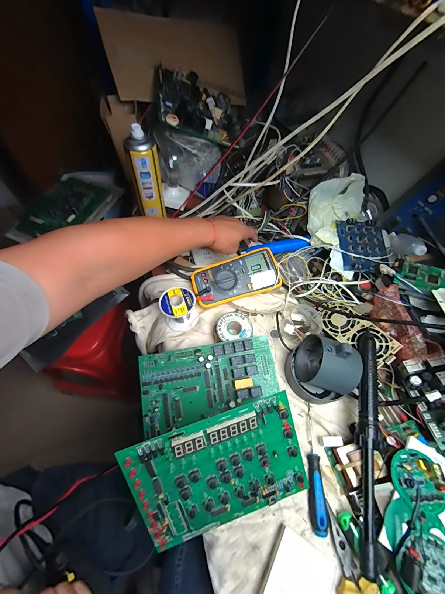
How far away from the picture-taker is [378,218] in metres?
0.573

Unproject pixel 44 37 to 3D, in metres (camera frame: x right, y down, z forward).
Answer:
(-0.583, -0.846, 0.770)

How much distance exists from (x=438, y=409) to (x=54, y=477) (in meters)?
0.652

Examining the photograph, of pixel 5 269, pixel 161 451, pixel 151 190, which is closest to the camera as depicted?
pixel 5 269

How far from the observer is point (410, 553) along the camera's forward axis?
28.3 centimetres

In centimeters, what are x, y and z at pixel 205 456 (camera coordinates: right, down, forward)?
(-2.2, 20.0, 29.6)

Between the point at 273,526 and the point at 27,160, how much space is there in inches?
72.14

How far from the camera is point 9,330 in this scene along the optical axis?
0.624 feet

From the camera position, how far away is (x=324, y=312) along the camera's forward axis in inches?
18.53

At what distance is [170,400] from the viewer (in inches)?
15.08

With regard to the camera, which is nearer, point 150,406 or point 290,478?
point 290,478

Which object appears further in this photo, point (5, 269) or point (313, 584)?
point (313, 584)

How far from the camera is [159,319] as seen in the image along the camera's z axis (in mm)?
478

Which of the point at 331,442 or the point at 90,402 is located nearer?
the point at 331,442

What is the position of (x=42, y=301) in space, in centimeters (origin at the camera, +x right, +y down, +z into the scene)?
(-16.3, 0.5, 21.4)

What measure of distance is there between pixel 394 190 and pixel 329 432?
62.2 cm

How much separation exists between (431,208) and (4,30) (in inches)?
49.79

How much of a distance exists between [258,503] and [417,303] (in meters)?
0.407

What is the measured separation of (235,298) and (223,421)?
24.4 centimetres

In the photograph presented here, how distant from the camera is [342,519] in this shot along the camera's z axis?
1.066 ft

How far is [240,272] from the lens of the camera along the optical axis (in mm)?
481

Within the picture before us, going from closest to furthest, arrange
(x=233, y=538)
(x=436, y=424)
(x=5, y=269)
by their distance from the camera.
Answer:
(x=5, y=269)
(x=233, y=538)
(x=436, y=424)

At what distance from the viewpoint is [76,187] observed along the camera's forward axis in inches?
29.36
